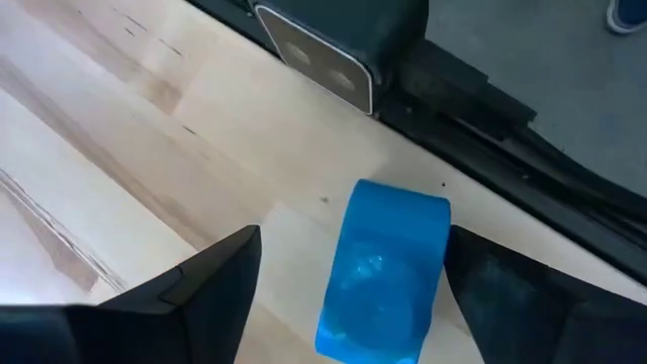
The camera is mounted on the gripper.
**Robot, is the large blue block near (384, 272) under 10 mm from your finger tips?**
no

